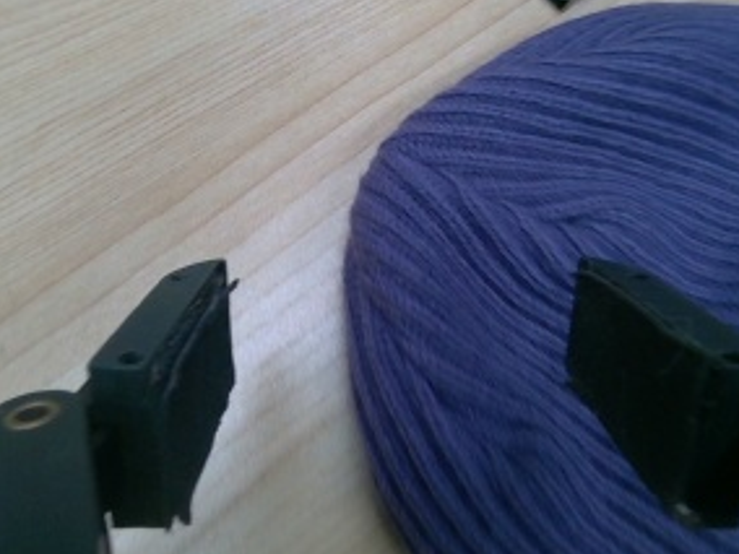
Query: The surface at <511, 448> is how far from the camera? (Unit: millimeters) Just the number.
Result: 142
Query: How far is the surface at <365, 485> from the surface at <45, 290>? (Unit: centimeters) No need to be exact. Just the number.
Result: 10
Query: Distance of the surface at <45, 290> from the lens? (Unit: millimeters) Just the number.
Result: 148
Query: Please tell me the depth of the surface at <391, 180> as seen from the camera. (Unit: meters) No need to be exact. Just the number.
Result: 0.16
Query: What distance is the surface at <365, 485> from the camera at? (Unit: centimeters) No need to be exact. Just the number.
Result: 14
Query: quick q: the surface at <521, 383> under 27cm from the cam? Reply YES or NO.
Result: YES.
